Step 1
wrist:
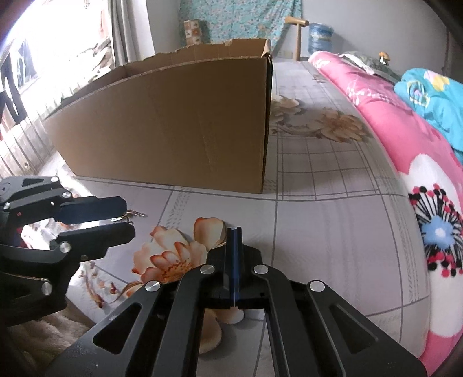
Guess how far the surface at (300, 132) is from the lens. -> The camera is 20.8 centimetres from the surface at (300, 132).
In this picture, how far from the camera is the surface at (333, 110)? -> About 22.8 centimetres from the camera.
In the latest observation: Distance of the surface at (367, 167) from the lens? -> 14.4 centimetres from the camera.
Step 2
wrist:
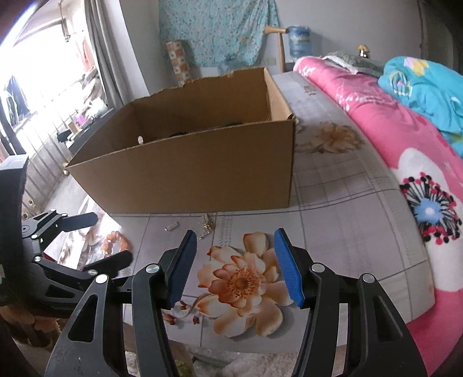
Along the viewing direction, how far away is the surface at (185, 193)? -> Estimated at 18.8 centimetres.
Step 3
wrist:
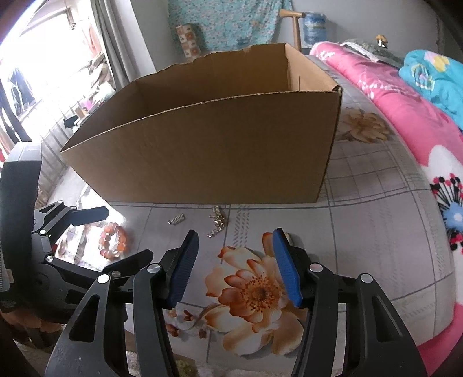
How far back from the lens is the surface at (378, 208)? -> That's 13.2 centimetres.
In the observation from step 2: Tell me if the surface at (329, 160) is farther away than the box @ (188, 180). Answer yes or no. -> Yes
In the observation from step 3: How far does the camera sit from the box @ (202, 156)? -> Somewhere near 12.6 centimetres.
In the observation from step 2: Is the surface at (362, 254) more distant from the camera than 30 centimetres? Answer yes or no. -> No
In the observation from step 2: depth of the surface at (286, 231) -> It's about 18.4 centimetres away.
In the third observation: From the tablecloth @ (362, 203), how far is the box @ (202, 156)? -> Best guess: 15.4 centimetres.
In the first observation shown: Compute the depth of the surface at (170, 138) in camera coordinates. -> Roughly 11.7 centimetres.
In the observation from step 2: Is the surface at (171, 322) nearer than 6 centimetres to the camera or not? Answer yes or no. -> No
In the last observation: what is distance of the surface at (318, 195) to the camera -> Its depth is about 15.2 centimetres.
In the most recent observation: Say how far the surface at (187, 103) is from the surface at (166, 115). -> Roughly 25.3 centimetres.
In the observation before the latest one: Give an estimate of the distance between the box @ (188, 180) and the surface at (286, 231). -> About 11.6 centimetres.
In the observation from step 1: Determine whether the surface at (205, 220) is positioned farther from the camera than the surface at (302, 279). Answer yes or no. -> Yes
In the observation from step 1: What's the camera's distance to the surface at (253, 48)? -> Its depth is about 21.1 centimetres.
